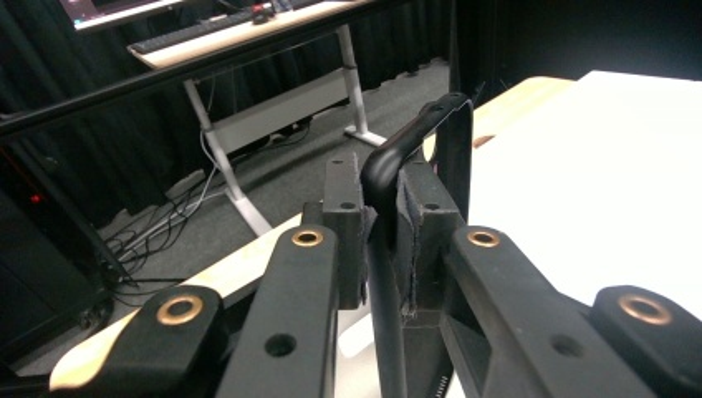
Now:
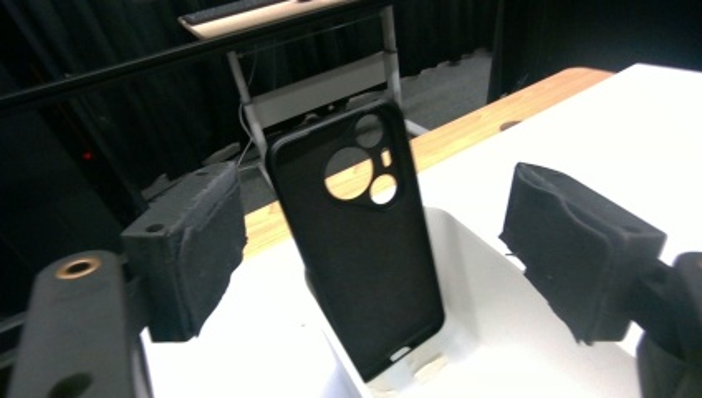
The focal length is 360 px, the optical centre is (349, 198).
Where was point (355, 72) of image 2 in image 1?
[316, 90]
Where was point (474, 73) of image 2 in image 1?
[432, 82]
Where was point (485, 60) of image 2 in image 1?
[442, 69]
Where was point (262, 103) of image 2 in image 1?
[224, 128]
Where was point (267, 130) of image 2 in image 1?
[231, 155]
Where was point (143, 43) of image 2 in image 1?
[91, 75]
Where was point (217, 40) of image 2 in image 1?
[171, 70]
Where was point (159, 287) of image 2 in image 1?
on the gripper
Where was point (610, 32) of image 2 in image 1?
[556, 38]
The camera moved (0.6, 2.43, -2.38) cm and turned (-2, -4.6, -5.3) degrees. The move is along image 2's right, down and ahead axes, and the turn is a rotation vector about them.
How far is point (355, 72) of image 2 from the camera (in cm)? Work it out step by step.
In image 1: (316, 90)
Lens distortion: small
Without the rotation = (316, 90) rotated by (2, 4.6, 5.3) degrees = (356, 75)
Parallax in y = 75 − 72 = 3 px, too small to triangulate
Estimated depth ≈ 176.7 cm
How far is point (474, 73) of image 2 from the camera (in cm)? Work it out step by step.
In image 1: (432, 82)
Lens distortion: small
Without the rotation = (432, 82) rotated by (2, 4.6, 5.3) degrees = (476, 75)
Parallax in x = 476 − 474 = 2 px, too small to triangulate
Estimated depth ≈ 234.1 cm
